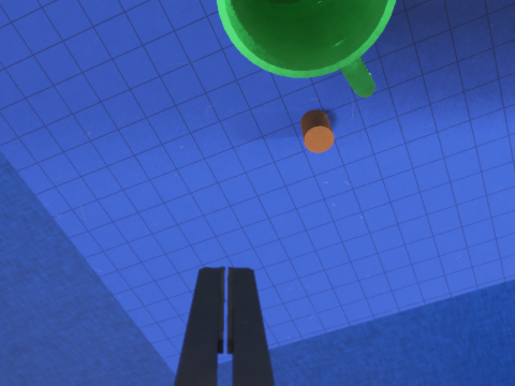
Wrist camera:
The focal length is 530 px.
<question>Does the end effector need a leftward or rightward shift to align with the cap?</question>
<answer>Right</answer>
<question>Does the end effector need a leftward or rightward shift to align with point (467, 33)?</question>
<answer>Right</answer>
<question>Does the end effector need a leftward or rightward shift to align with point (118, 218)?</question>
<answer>Left</answer>
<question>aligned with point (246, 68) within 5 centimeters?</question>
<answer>Yep</answer>
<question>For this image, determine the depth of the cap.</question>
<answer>33.0 centimeters</answer>
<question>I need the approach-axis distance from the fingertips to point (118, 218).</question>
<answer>20.7 centimeters</answer>
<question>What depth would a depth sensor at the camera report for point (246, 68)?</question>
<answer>33.4 centimeters</answer>
